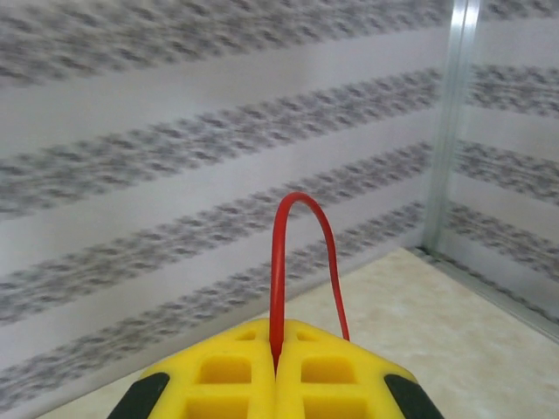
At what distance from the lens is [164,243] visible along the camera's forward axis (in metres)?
0.493

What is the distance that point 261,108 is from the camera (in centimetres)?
48.5

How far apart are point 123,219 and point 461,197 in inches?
24.85

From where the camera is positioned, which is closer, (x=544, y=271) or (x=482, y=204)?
(x=544, y=271)

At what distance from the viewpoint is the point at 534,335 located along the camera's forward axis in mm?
536

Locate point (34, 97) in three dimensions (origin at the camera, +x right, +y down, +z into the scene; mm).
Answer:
(-251, -121, 356)

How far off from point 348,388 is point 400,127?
0.633m

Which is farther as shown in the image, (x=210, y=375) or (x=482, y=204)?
(x=482, y=204)

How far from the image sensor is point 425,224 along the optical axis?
0.772 meters

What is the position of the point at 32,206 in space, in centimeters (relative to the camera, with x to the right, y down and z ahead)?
(-27.9, -0.7, 39.4)

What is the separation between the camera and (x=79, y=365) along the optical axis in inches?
19.67

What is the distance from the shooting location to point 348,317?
605 millimetres

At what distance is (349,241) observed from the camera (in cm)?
68.0

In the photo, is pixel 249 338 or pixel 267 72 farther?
pixel 267 72

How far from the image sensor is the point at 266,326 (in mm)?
86

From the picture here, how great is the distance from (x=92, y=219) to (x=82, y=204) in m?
0.023

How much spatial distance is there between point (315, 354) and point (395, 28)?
23.22 inches
